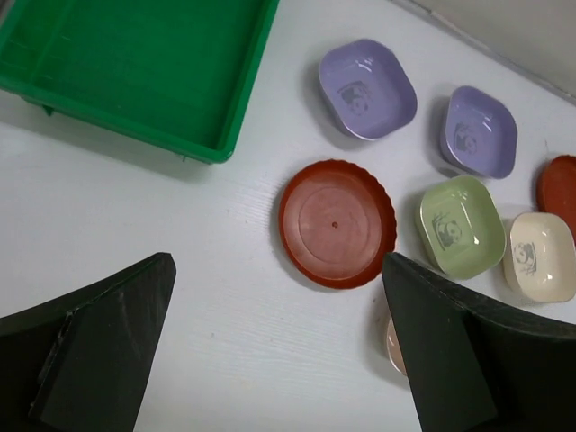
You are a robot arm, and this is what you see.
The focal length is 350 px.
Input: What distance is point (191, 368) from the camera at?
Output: 39.3cm
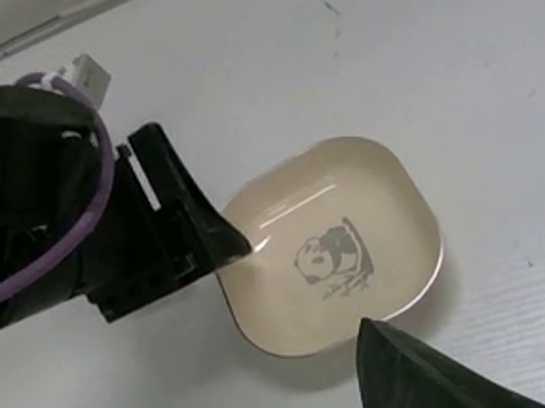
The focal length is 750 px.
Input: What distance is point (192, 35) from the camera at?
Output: 69.2cm
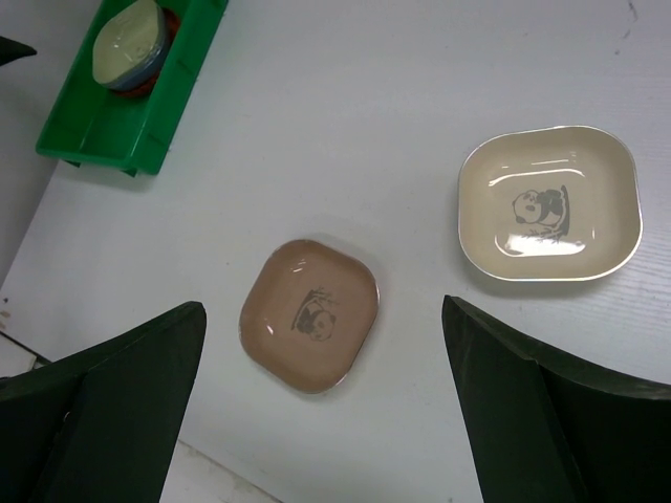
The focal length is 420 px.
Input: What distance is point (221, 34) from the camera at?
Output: 65.5cm
